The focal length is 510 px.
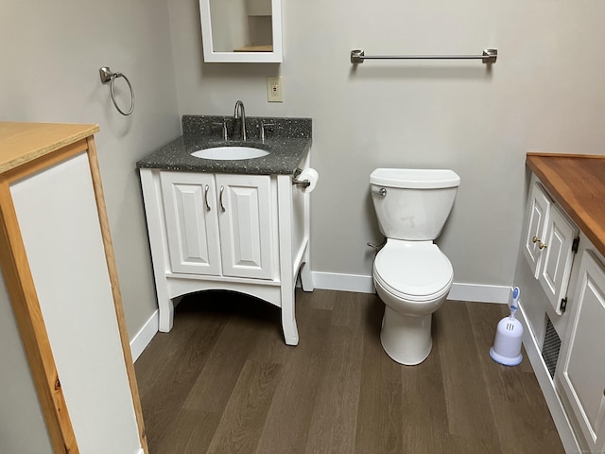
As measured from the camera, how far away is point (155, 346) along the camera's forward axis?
2.30m

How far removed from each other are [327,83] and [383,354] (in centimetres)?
126

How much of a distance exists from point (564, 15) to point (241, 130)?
1.48m

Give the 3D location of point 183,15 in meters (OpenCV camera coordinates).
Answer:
(-0.55, -0.97, 2.34)

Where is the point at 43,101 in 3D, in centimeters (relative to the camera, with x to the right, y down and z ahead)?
(-79, -38, 155)

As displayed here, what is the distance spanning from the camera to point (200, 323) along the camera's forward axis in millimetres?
2469

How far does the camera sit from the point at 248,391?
2035mm

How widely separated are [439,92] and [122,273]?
5.20ft

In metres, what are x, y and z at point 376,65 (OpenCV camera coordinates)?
(0.34, -0.73, 2.29)

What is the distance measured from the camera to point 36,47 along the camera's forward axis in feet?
4.95

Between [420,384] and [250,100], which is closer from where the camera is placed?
[420,384]

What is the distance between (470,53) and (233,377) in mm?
1720

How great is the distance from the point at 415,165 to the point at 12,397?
1882 millimetres

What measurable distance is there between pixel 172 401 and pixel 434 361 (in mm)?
1106

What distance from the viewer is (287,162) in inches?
80.7

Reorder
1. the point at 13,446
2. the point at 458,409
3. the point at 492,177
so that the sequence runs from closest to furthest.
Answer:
the point at 13,446
the point at 458,409
the point at 492,177

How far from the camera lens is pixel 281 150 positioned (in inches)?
88.2

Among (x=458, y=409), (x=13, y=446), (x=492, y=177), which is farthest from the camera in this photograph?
(x=492, y=177)

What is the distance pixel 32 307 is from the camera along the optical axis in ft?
3.54

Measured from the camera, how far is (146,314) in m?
2.30

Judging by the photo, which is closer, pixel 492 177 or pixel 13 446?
pixel 13 446

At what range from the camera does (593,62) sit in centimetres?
215
